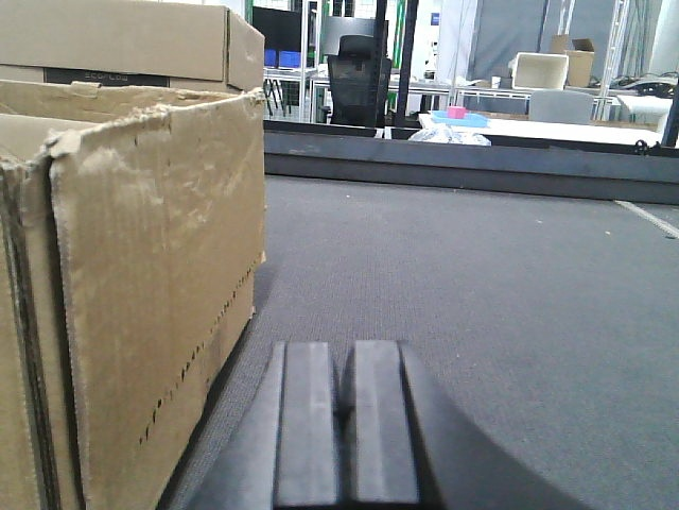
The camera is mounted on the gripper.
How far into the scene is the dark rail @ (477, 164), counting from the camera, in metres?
Looks like 1.058 metres.

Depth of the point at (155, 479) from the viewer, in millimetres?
The point at (155, 479) sits about 262 millimetres away.

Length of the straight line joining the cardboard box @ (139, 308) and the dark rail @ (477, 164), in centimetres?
Approximately 93.1 centimetres.

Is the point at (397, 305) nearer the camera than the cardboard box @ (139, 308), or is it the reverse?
The cardboard box @ (139, 308) is closest.

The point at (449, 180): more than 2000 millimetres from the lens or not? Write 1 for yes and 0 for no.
0

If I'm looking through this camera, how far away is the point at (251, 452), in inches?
3.0 inches from the camera.

